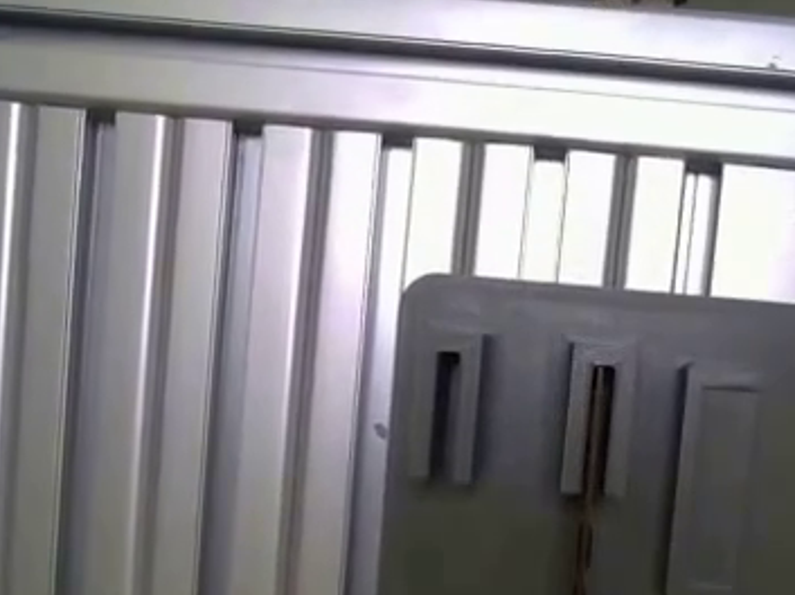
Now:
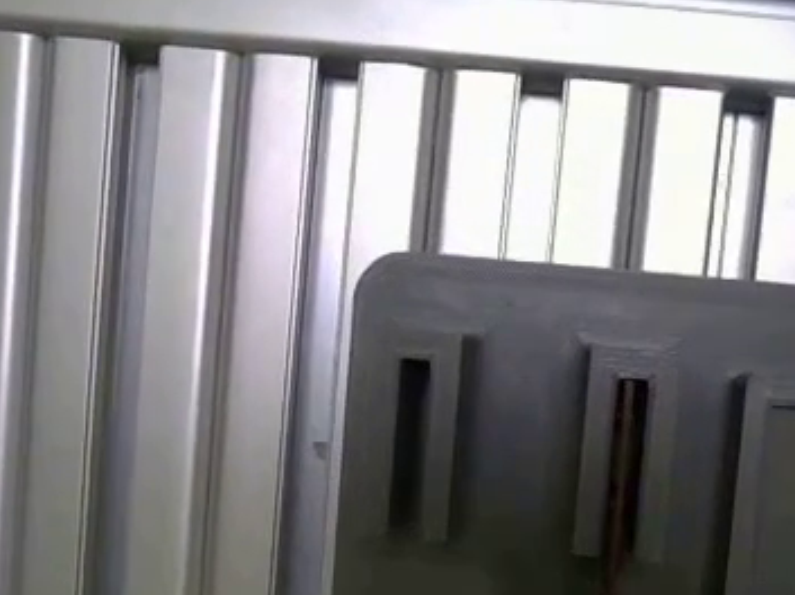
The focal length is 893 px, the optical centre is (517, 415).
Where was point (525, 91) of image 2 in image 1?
[537, 158]
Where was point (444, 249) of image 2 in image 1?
[476, 272]
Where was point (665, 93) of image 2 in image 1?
[642, 160]
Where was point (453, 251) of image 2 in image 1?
[481, 274]
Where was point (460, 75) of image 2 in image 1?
[488, 147]
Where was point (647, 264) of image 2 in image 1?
[628, 288]
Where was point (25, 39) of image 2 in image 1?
[161, 121]
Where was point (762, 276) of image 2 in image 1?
[715, 292]
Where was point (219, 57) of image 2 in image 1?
[307, 133]
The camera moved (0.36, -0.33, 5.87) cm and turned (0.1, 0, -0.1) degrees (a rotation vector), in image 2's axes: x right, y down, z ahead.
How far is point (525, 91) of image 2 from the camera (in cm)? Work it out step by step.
In image 1: (537, 158)
Lens distortion: small
Corrected for the turn = (537, 158) rotated by (-0.1, 0, 0.1) degrees = (537, 160)
Disparity in y = 160 - 91 = 69 px
Pixels from centre = 160 - 415 = -255 px
Depth = (focal length * move down - pixels from centre * move ahead) / disparity = (893 * (-0.33) - (-255) * 5.87) / 69 = (-294.69 - (-1496.85)) / 69 = 1202.16 / 69 = 17.4 cm
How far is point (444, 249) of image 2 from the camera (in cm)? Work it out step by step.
In image 1: (476, 272)
Lens distortion: small
Corrected for the turn = (476, 272) rotated by (-0.1, 0, 0.1) degrees = (476, 274)
Disparity in x = 476 - 444 = 32 px
Pixels from centre = 476 - 517 = -41 px
Depth = (focal length * move right - pixels from centre * move ahead) / disparity = (893 * 0.36 - (-41) * 5.87) / 32 = (321.48 - (-240.67)) / 32 = 562.15 / 32 = 17.6 cm
